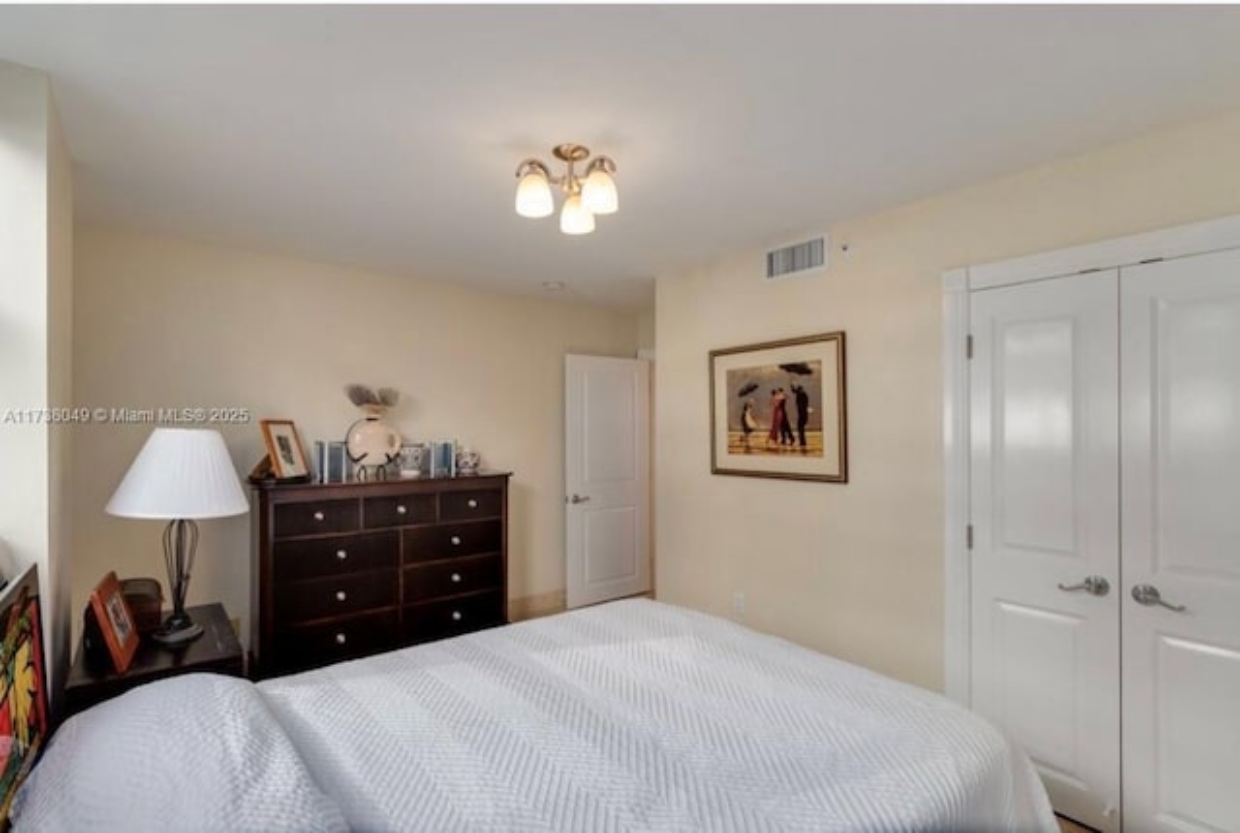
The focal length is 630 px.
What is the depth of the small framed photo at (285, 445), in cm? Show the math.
Edges: (275, 419), (293, 478)
Actual size ≈ 33.4 cm
Apparent size = √((293 - 275)² + (478 - 419)²) = 62 px
Depth = focal length · actual size / apparent size = 630 · 33.4 / 62 = 339.4 cm
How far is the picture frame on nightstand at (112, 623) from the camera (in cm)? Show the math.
Edges: (100, 579), (130, 665)
Actual size ≈ 28.7 cm
Apparent size = √((130 - 100)² + (665 - 579)²) = 91 px
Depth = focal length · actual size / apparent size = 630 · 28.7 / 91 = 198.7 cm
